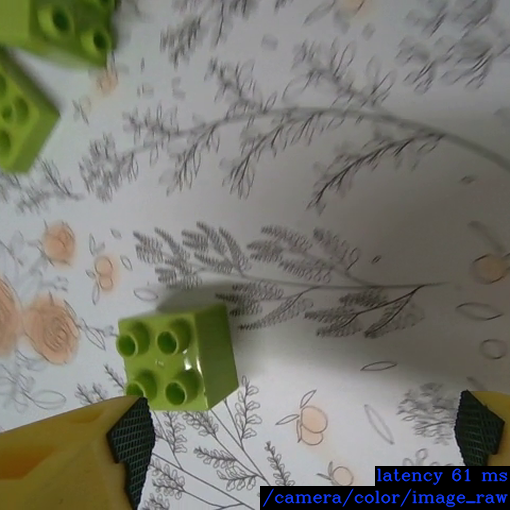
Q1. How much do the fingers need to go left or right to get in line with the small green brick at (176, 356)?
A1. Left by 1.6 inches.

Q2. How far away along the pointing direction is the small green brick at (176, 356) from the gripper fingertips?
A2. 1.4 inches.

